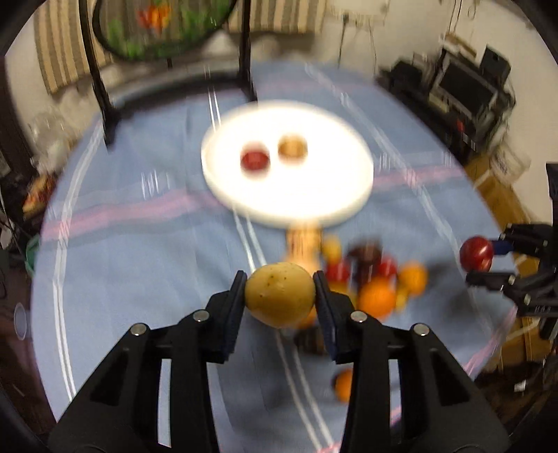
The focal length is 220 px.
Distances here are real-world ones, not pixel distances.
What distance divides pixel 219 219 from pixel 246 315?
12.2 centimetres

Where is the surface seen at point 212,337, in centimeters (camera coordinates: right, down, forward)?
(-2.5, 4.3, 6.9)

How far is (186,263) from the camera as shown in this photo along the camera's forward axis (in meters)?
0.228

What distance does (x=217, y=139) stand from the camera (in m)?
0.311

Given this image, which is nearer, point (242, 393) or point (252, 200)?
point (242, 393)

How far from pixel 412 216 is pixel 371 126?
0.230 metres

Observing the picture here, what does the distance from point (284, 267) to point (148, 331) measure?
70 millimetres

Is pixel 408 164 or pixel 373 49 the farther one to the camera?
pixel 373 49

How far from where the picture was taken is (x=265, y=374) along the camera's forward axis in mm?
174

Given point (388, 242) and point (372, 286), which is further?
point (388, 242)

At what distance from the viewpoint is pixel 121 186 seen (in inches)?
10.84

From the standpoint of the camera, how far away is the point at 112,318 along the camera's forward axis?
0.178 meters

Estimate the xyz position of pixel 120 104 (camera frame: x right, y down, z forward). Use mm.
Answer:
(-365, -268, 336)

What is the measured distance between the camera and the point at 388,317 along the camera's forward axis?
0.213 metres

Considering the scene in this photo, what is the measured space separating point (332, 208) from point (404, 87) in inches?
45.70

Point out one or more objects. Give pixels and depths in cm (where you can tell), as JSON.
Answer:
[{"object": "yellow-brown pear", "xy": [280, 299], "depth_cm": 9.4}, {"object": "white round plate", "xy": [223, 181], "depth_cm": 28.0}, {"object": "yellowish fruit", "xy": [293, 147], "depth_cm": 29.8}, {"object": "black stand", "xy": [101, 93]}, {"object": "hanging mesh basket", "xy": [156, 28]}, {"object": "apple", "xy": [475, 252]}]

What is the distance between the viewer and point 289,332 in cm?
20.0

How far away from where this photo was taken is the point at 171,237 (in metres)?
0.243
